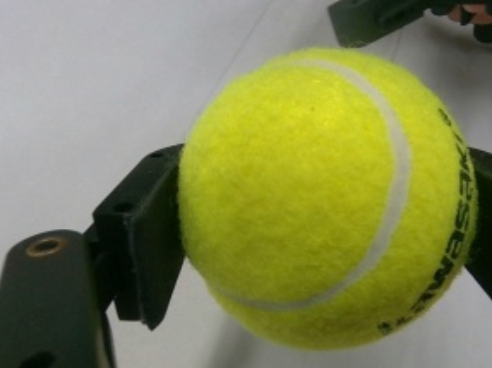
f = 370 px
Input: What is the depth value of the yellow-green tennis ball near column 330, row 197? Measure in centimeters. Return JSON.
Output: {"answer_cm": 6.7}
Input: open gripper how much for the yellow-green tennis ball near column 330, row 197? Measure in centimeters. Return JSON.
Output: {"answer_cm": 6.3}
